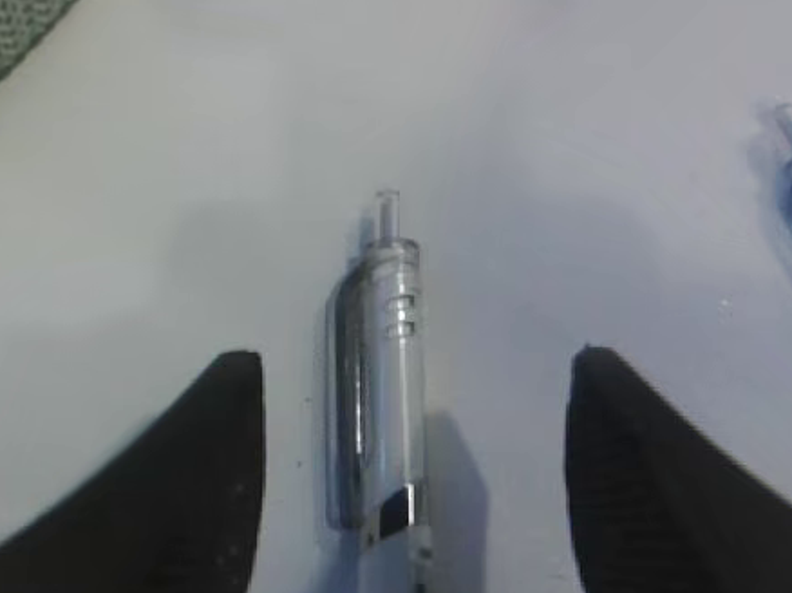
- How far back from the lens is the silver-and-white clicker pen at x=377, y=480?
1. 0.283 m
2. 0.200 m
3. 0.142 m
- 3. 0.142 m
- Within 0.04 m, is the end effector aimed at the silver-and-white clicker pen at x=377, y=480?
1. No
2. Yes
- 2. Yes
